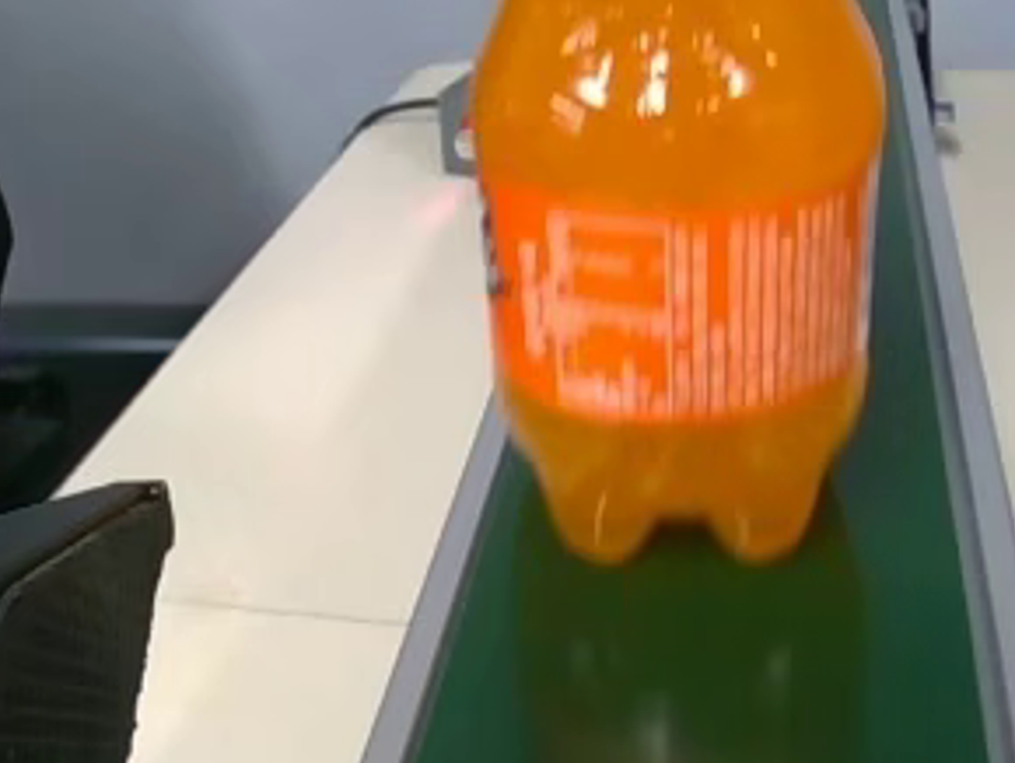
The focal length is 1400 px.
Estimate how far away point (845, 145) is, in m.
0.195
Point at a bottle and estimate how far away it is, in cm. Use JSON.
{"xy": [680, 92], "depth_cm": 19.0}
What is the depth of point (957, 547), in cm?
21.7
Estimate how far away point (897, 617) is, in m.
0.203
